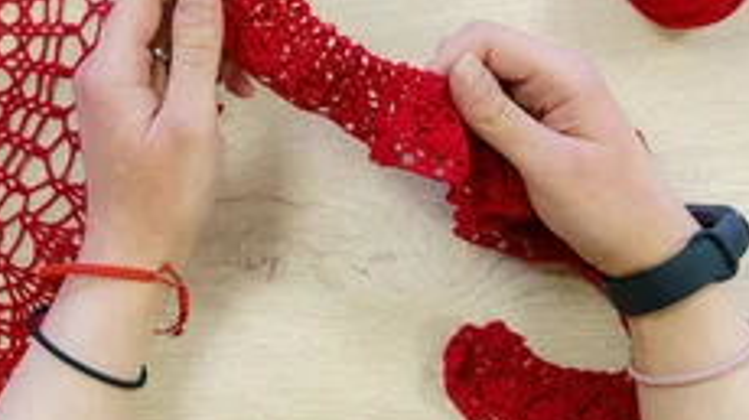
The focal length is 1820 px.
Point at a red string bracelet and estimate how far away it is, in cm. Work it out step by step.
Pixel: (128, 278)
Edges: (47, 265), (187, 301)
Span in the image = sqrt((187 - 47)**2 + (301 - 265)**2) = 145 px
Physical span ~ 7.1 cm
Depth = focal length * physical span / span in the image = 1820 * 7.1 / 145 = 89.1 cm
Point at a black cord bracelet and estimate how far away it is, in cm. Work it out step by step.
Pixel: (79, 366)
Edges: (30, 327), (135, 389)
Span in the image = sqrt((135 - 30)**2 + (389 - 327)**2) = 122 px
Physical span ~ 6.0 cm
Depth = focal length * physical span / span in the image = 1820 * 6.0 / 122 = 89.5 cm
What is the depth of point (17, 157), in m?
0.965
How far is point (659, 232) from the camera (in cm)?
88.4
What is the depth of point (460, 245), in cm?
95.7
